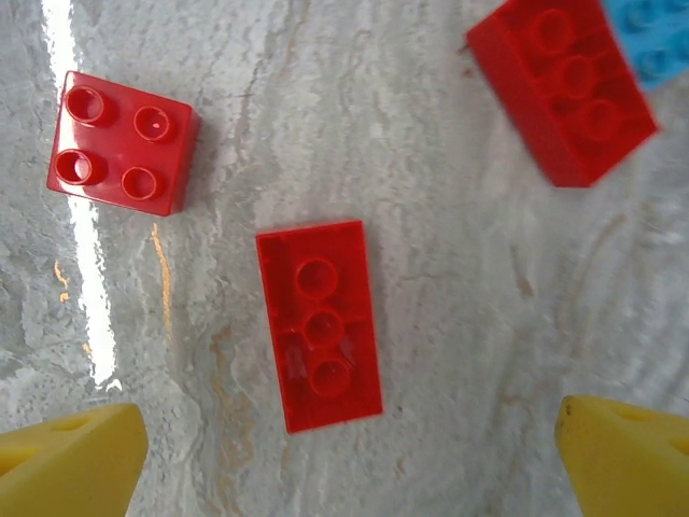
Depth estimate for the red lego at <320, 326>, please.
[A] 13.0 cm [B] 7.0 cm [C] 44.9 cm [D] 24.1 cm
[A]
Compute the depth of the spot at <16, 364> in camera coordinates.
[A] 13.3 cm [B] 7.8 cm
[A]
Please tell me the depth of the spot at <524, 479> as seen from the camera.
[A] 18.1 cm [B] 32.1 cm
[A]
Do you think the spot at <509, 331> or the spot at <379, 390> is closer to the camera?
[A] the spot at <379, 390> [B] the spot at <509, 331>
[A]
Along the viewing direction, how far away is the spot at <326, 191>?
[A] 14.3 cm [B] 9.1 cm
[A]
